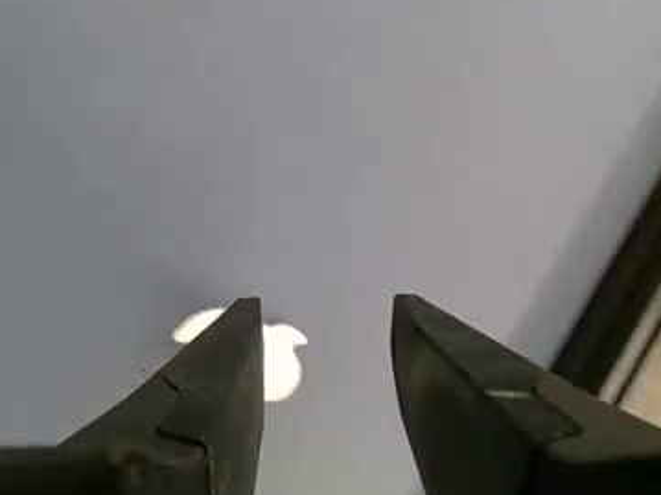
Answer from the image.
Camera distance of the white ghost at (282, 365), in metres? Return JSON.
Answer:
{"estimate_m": 0.150}
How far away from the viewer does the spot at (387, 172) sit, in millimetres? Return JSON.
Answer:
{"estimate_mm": 156}
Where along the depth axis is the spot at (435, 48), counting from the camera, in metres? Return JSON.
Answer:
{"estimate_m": 0.157}
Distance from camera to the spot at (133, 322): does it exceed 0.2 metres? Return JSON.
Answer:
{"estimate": false}
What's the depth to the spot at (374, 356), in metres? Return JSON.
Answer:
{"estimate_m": 0.167}
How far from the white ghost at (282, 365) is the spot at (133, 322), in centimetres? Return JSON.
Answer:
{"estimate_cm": 4.1}
